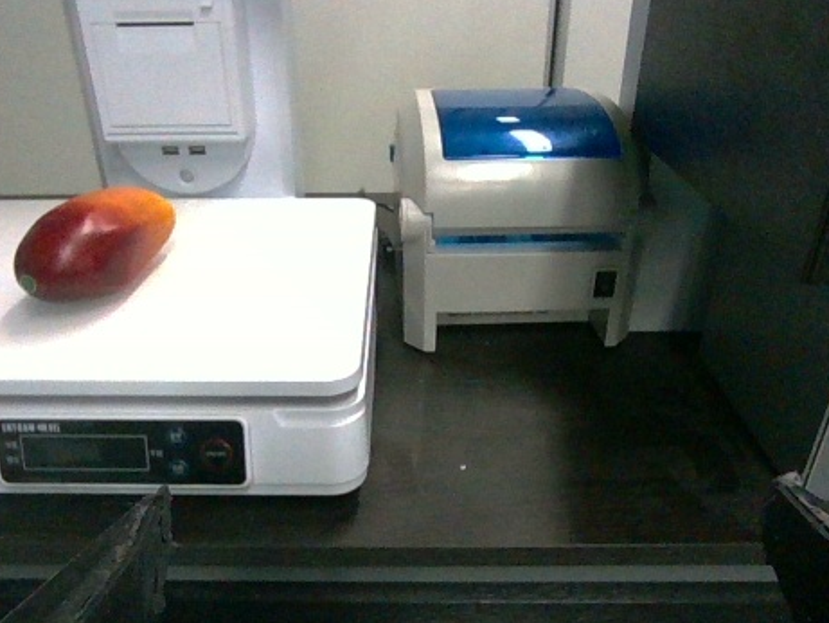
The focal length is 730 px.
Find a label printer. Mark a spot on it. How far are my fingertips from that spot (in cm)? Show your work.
Where the fingertips would meet: pixel (455, 514), depth ≈ 10.1 cm
Label printer: pixel (520, 215), depth ≈ 50.7 cm
Forward = object depth − fingertip depth = 50.7 − 10.1 = 40.6 cm
Right of the fingertips ≈ 8.2 cm
Down from the fingertips ≈ -11.7 cm
Total distance = √(forward² + right² + down²) = √(40.6² + 8.2² + (-11.7)²) = 43.0 cm
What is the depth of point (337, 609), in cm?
40.2
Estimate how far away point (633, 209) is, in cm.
50.9
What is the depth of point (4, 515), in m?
0.398
